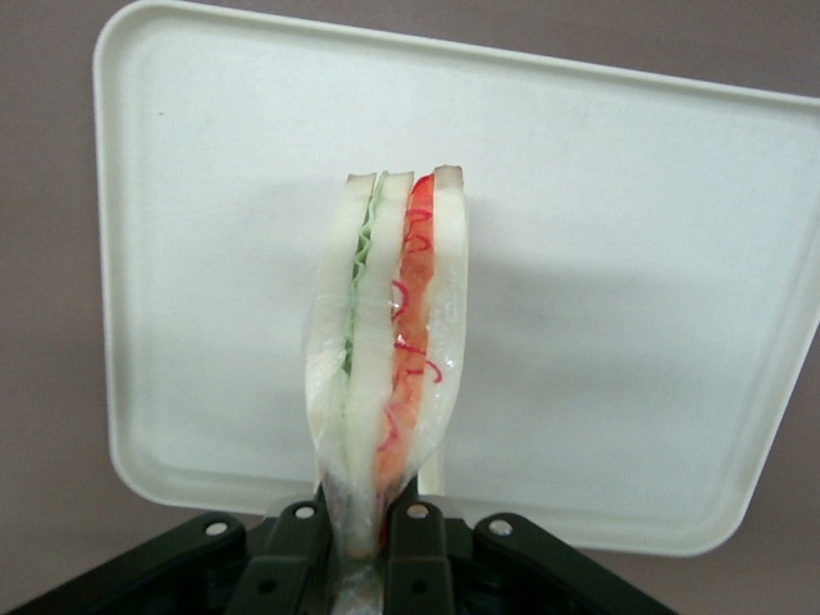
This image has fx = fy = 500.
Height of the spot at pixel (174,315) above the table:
0.0 cm
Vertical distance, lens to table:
26.3 cm
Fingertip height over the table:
12.0 cm
